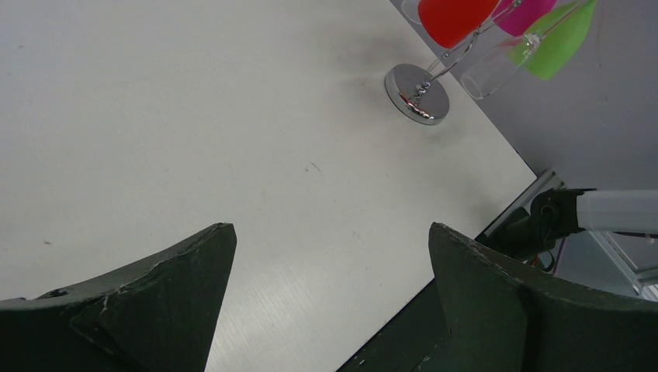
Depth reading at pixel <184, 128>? 444 mm
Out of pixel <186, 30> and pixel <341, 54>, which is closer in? Pixel <186, 30>
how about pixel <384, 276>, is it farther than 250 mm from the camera Yes
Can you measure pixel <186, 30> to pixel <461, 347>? 579 mm
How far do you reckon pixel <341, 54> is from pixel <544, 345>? 660 mm
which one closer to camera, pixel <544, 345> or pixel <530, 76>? Pixel <544, 345>
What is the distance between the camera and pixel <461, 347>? 112 mm
